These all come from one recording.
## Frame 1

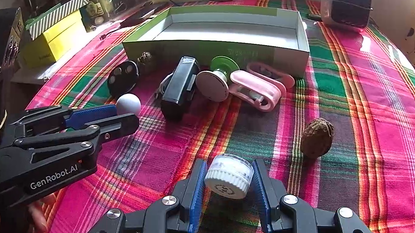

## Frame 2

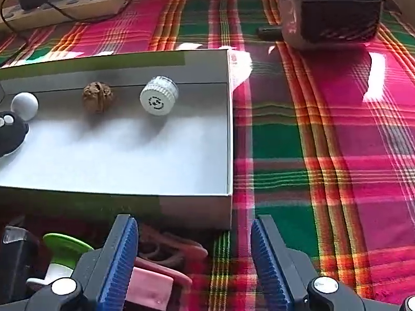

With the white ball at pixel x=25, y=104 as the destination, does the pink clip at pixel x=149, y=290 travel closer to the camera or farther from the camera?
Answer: Farther
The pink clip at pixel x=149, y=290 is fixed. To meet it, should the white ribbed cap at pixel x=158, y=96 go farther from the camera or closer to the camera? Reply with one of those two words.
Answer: Closer
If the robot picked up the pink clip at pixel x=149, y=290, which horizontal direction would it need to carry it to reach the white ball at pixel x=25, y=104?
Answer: Left
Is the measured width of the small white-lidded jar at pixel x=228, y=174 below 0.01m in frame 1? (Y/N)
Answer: N
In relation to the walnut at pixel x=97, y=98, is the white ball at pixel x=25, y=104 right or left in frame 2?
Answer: Left
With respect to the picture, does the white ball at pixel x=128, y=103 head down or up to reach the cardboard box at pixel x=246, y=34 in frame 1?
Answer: Up
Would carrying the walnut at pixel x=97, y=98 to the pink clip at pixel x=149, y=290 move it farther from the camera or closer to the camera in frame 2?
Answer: Closer
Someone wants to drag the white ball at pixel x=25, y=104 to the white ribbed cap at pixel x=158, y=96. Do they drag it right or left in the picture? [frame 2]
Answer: Right
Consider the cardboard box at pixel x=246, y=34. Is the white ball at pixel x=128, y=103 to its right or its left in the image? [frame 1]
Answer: Left
